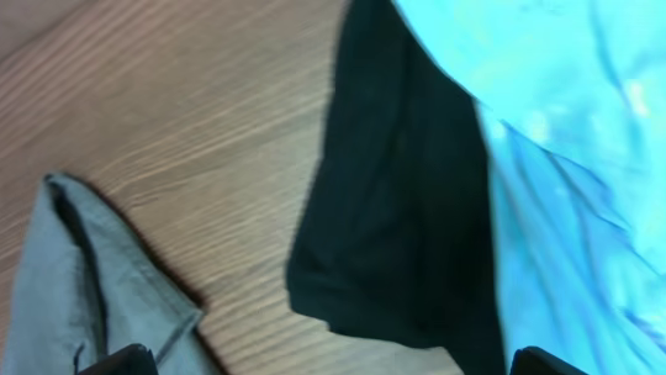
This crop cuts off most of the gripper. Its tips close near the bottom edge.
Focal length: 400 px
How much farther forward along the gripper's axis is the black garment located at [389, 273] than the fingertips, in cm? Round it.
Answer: Roughly 16 cm
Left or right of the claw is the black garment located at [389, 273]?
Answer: Right
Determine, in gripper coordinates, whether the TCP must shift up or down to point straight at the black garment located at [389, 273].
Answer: Down
